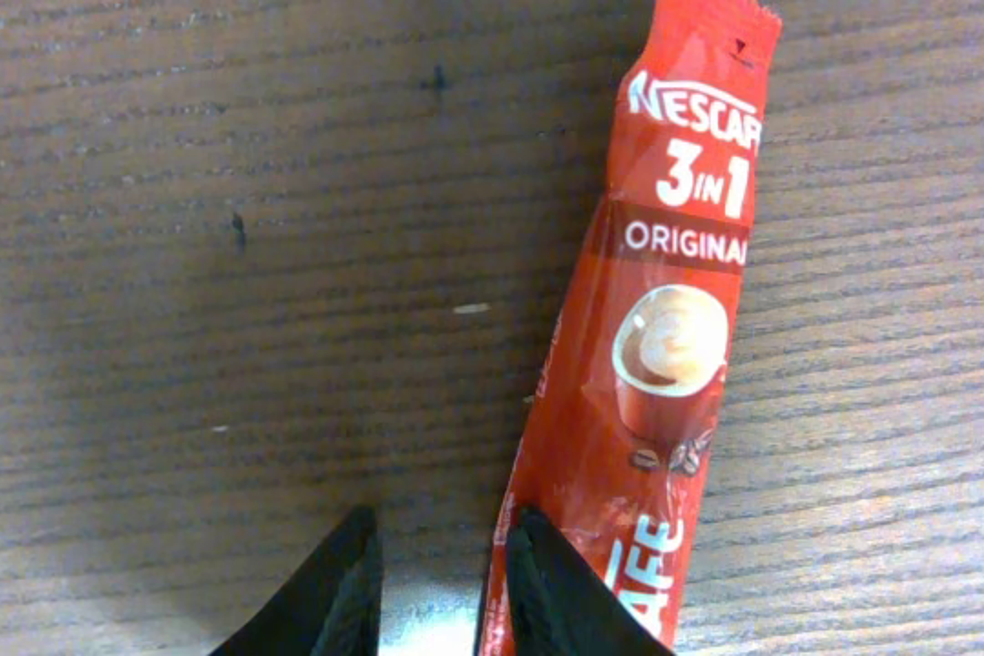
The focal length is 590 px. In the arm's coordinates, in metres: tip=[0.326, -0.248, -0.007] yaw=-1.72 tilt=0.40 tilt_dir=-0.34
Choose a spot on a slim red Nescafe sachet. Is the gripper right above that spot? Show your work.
Slim red Nescafe sachet: at (618, 436)
Spot straight below the gripper: (431, 531)
Error right in the image ≈ 0.026 m
Error up in the image ≈ 0.019 m
Image right, in the arm's axes = (cos(yaw), sin(yaw)) = (cos(-1.72), sin(-1.72)) = (-0.149, -0.989)
Image up, in the arm's axes = (-sin(yaw), cos(yaw)) = (0.989, -0.149)
Move = error right * image right + error up * image up = 0.026 * (-0.149, -0.989) + 0.019 * (0.989, -0.149) = (0.015, -0.029) m
Goal = tip + move = (0.326, -0.248) + (0.015, -0.029) = (0.341, -0.277) m
Length of the move = sqrt(0.015^2 + (-0.029)^2) = 0.033 m
Lined up (within 0.02 m)? 0.033 >= 0.02, so no
